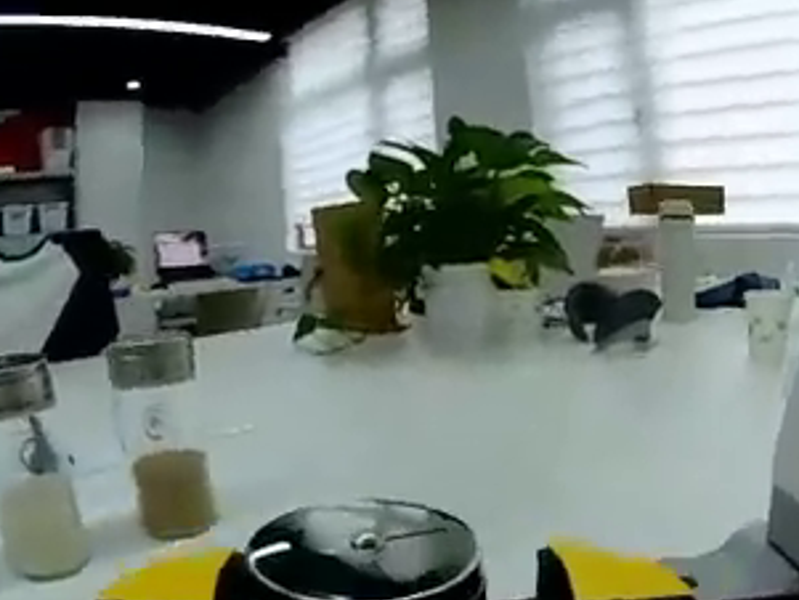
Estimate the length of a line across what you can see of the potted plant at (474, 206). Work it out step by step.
True size: about 33.5 cm
Endpoints: (388, 281), (546, 144)
Size in pixels = sqrt((546 - 388)^2 + (281 - 144)^2) = 209 px
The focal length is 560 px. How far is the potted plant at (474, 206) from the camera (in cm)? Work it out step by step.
Depth = focal length * true size / size in pixels = 560 * 33.5 / 209 = 89.8 cm
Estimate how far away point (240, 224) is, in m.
4.863
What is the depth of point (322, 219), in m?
1.115
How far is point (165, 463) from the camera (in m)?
0.301
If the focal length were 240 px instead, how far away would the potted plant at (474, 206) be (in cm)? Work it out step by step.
Depth = focal length * true size / size in pixels = 240 * 33.5 / 209 = 38.5 cm
